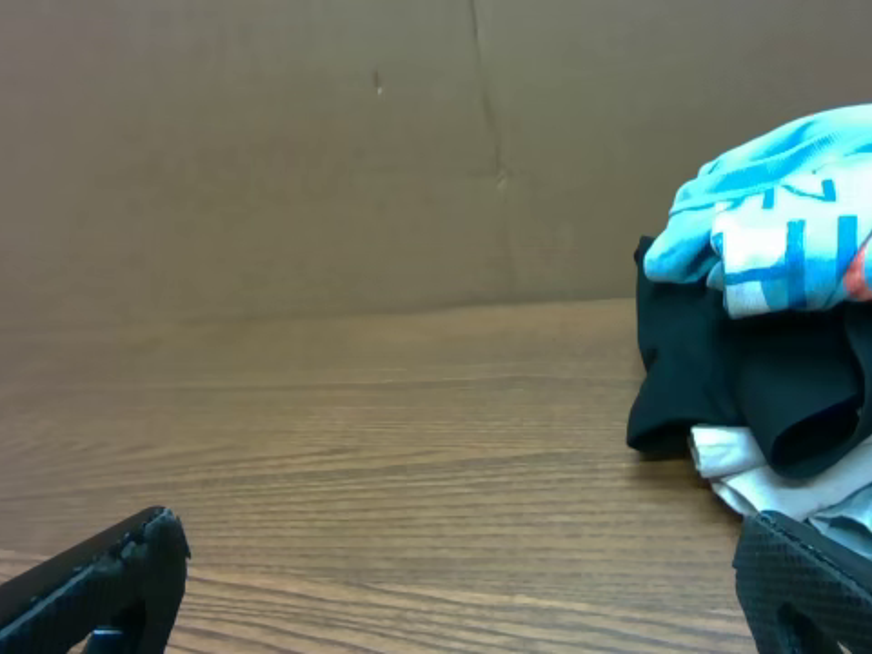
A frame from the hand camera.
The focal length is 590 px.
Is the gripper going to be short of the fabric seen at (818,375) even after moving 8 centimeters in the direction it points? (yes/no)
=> yes
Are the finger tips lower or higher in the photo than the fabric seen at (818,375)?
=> lower
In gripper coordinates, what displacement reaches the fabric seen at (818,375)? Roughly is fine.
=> right by 17 centimeters, down by 7 centimeters, forward by 17 centimeters
